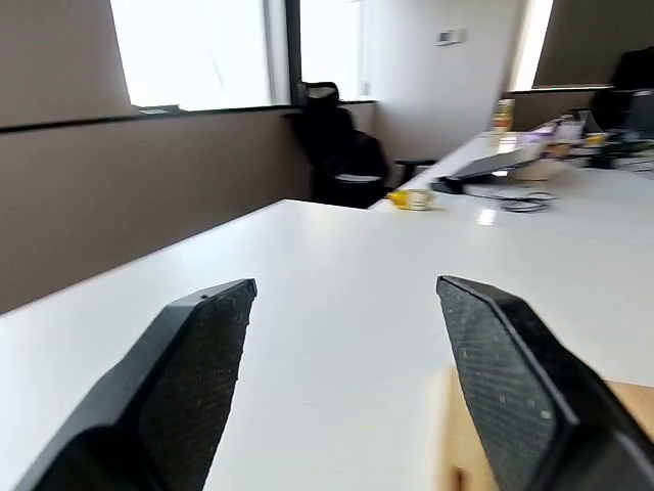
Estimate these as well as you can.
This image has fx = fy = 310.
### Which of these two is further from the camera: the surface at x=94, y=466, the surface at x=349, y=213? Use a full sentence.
Of the surface at x=94, y=466 and the surface at x=349, y=213, the more remote from the camera is the surface at x=349, y=213.

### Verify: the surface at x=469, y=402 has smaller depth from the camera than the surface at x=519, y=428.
no

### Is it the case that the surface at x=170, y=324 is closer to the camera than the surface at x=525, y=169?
yes

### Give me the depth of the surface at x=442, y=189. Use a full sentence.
Relative to the camera, the surface at x=442, y=189 sits at a depth of 32.2 inches.

